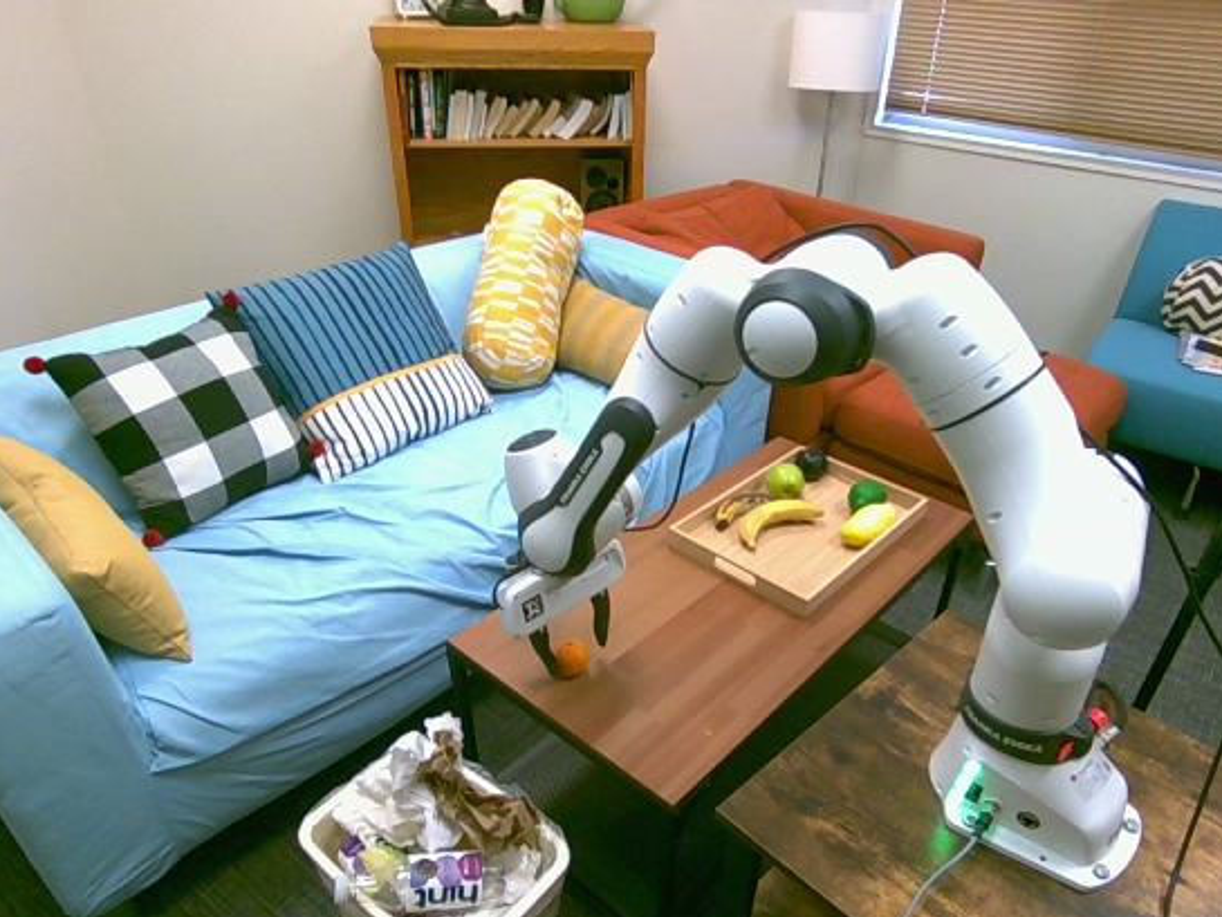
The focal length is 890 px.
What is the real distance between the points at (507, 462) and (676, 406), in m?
0.28
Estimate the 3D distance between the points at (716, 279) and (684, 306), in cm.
4.3
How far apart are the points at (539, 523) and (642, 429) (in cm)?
17.7
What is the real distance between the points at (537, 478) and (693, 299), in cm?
33.3
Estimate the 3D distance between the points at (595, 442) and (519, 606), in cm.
30.5
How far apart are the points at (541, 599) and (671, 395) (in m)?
0.39
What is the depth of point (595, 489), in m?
0.98
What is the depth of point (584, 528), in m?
1.00
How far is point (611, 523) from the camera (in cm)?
105.6
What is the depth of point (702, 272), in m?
0.87
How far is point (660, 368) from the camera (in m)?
0.92
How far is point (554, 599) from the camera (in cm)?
120.6
